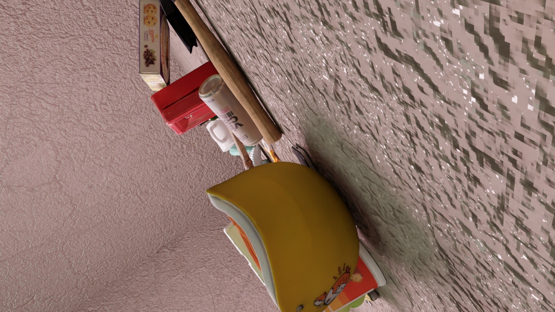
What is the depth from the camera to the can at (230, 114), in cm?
69.1
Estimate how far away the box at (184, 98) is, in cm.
87.8
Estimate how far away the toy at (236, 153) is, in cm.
119.3
